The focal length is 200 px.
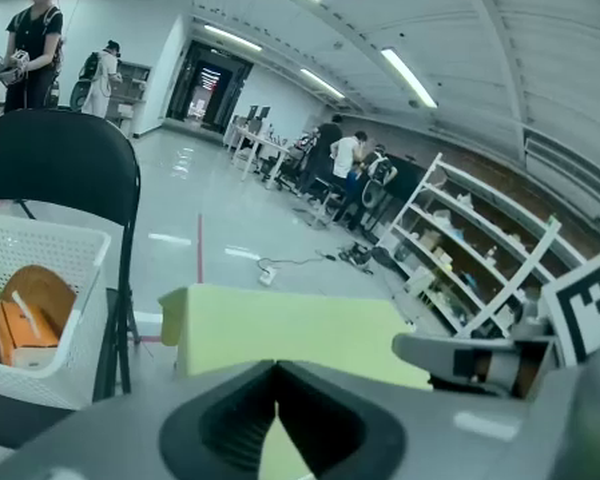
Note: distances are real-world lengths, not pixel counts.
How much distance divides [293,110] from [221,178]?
12.193 feet

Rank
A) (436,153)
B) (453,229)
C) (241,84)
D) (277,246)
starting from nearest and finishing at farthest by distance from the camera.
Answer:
1. (277,246)
2. (453,229)
3. (436,153)
4. (241,84)

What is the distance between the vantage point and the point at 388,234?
3.631m

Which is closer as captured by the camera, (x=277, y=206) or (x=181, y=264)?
(x=181, y=264)

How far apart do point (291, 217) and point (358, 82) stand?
3.686m

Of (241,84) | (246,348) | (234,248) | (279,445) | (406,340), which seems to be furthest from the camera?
(241,84)

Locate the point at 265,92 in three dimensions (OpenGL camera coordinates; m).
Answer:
(-0.815, 3.954, -4.763)

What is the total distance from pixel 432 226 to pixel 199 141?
5.536 m

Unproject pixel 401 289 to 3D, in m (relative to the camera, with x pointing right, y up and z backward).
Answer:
(1.408, -0.653, -2.618)

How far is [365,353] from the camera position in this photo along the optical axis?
0.605 meters

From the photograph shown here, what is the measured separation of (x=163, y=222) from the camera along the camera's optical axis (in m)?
1.309

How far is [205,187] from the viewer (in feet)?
7.247

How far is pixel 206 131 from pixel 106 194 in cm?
608.9

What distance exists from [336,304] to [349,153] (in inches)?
120.59

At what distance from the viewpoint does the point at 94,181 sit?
253 mm

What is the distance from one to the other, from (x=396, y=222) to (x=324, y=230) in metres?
1.353

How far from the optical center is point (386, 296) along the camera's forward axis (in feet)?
7.149

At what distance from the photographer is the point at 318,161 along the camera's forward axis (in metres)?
2.791

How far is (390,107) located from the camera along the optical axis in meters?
4.255

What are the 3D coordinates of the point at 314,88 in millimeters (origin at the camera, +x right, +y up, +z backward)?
(486, 4055, -4841)

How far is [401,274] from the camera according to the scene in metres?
3.161

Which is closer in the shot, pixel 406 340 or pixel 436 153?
pixel 406 340

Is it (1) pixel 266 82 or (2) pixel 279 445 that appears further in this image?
(1) pixel 266 82
